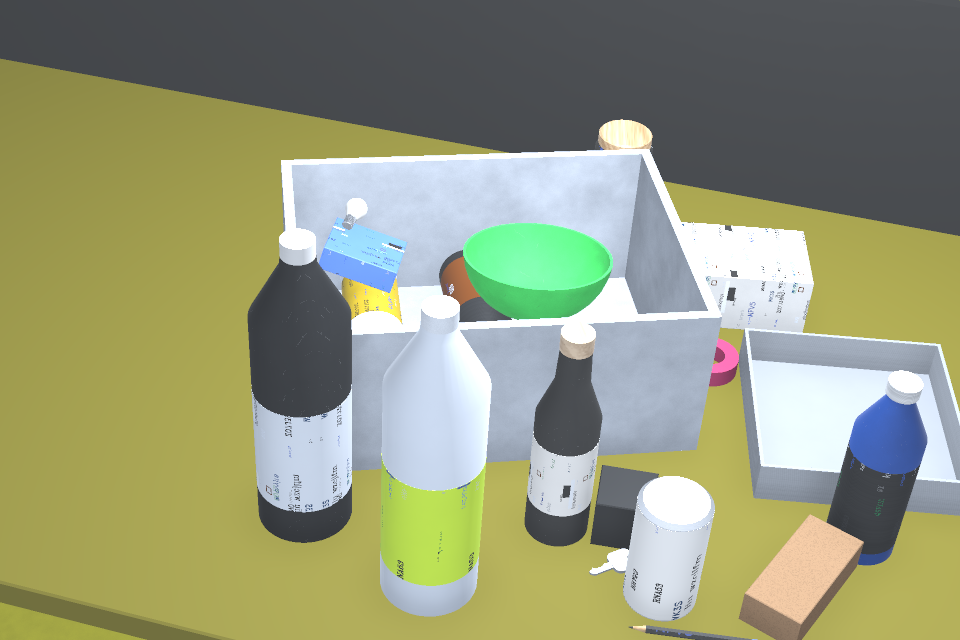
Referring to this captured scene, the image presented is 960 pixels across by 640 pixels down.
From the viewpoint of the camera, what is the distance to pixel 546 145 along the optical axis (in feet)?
6.403

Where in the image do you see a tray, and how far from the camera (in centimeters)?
(822,407), 154.7 centimeters

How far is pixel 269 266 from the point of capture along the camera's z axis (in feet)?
5.570

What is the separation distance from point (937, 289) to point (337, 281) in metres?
0.699

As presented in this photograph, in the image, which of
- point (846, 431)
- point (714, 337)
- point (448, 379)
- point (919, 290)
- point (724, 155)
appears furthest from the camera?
point (724, 155)

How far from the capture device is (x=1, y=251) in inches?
66.68

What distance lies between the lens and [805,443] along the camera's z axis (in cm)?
150.2

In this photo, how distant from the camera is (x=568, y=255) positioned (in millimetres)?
1572

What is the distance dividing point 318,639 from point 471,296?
42.4 centimetres

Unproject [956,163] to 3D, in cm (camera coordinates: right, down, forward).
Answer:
(58.5, -19.2, 181.4)

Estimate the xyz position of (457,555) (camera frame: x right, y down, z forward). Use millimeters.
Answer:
(-19, 201, 1263)

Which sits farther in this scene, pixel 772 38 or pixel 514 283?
pixel 772 38

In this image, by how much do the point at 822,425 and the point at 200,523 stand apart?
63.7 cm

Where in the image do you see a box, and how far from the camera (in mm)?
[801, 580], 1311 mm

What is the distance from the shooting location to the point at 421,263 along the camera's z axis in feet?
5.440

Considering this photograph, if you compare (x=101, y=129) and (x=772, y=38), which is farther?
(x=101, y=129)

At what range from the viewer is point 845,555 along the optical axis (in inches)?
52.66

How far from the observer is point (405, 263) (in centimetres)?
165.5

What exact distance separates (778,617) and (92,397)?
0.714m
